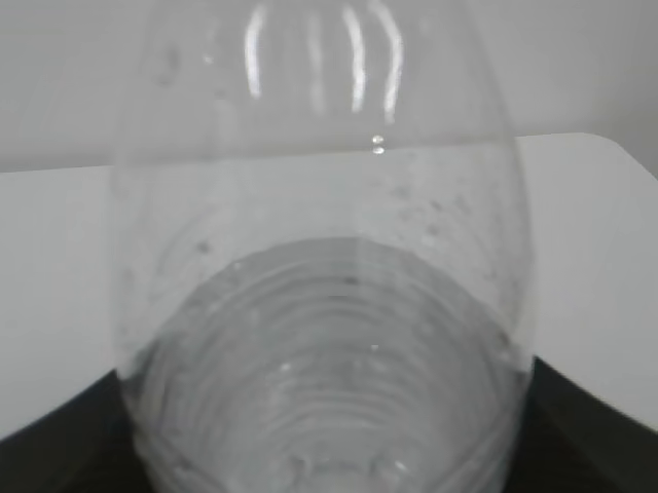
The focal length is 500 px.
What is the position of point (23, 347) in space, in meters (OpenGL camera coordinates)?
(-0.162, -0.063, -0.268)

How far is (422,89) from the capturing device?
0.404 meters

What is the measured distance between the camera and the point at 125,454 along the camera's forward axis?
7.9 centimetres

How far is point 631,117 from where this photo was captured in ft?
1.455

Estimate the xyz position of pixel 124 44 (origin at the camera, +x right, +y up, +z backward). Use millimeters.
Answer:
(-152, 135, -374)

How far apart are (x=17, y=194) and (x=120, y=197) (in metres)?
0.082

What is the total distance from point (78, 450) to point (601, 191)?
0.368 metres

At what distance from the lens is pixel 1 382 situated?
251mm

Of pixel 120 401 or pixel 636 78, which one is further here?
pixel 636 78

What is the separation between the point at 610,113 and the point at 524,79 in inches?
3.53

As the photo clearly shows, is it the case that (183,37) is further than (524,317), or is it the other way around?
(183,37)

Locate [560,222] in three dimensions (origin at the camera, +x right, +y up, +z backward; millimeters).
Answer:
(150, 3, -331)

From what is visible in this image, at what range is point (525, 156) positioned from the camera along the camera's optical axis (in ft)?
1.309

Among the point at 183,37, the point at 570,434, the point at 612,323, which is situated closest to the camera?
the point at 570,434

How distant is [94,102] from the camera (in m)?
0.400

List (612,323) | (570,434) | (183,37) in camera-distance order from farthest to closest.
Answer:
1. (183,37)
2. (612,323)
3. (570,434)

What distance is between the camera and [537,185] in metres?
0.366

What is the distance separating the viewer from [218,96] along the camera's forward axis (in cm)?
39.7

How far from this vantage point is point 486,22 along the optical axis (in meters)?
0.383

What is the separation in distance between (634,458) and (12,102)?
0.455 metres

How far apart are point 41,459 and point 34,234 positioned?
0.325m

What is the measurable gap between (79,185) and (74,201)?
0.076 feet

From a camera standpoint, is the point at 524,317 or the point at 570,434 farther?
the point at 524,317
